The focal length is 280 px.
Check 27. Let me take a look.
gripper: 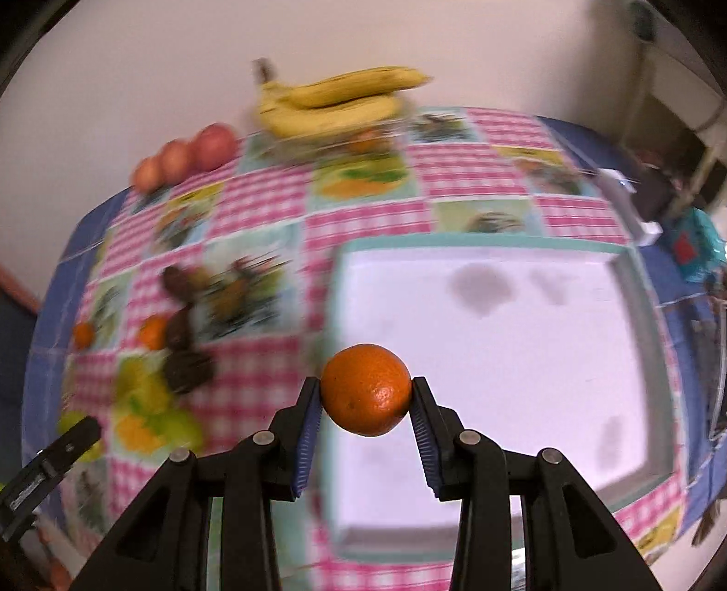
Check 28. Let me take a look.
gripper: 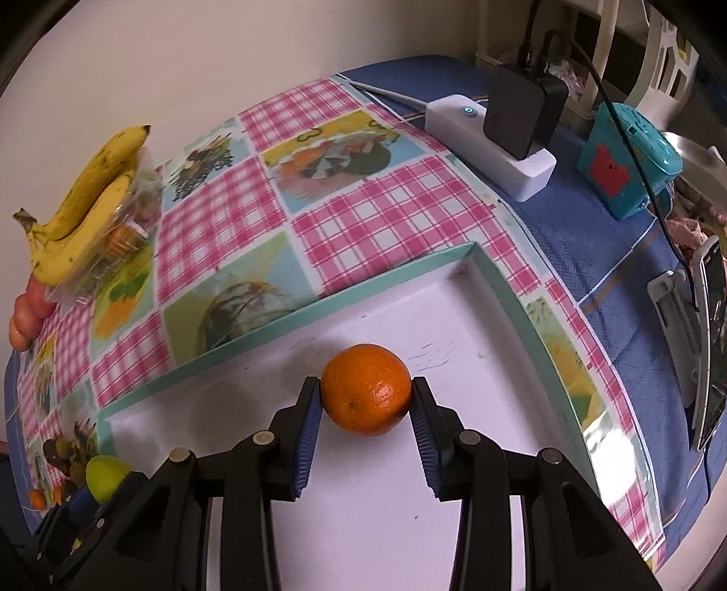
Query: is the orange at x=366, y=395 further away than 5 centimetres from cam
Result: Yes.
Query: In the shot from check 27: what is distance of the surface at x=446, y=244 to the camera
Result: 22.3 centimetres, roughly.
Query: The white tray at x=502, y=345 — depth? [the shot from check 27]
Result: About 19.7 centimetres.
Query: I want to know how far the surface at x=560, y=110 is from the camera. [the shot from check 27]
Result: Roughly 35.6 centimetres from the viewpoint.
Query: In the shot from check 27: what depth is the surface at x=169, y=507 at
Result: It's 4.0 centimetres away.
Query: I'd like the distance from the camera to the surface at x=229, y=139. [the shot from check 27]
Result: It's roughly 35.1 centimetres from the lens.
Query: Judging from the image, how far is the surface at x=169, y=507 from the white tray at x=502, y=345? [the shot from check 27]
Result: Roughly 22.0 centimetres.
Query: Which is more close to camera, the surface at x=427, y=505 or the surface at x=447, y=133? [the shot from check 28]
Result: Going with the surface at x=427, y=505.
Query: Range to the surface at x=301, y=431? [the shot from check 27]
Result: Close to 7.8 centimetres.
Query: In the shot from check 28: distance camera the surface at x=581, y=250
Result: Its depth is about 15.9 centimetres.
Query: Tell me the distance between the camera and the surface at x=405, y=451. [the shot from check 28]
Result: Roughly 13.0 centimetres from the viewpoint.
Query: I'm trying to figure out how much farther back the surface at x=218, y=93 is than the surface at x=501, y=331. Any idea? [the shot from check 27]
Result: Roughly 13.6 centimetres farther from the camera.
